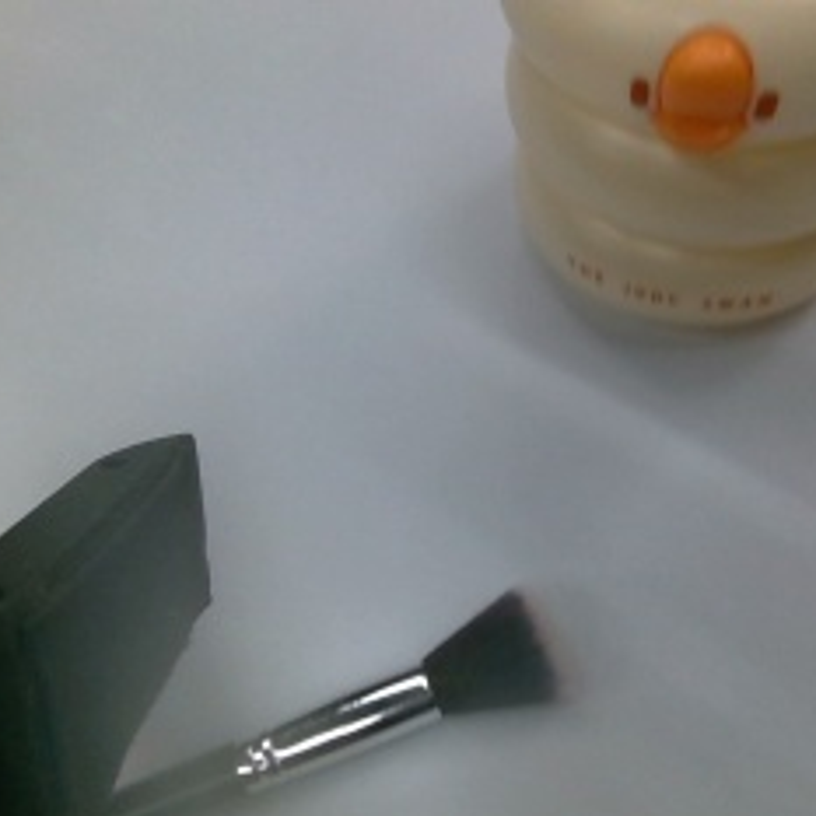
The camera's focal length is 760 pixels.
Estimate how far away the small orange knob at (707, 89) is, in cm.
12.8
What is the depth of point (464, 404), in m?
0.211
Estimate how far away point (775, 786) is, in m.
0.160
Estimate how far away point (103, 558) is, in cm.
7.1
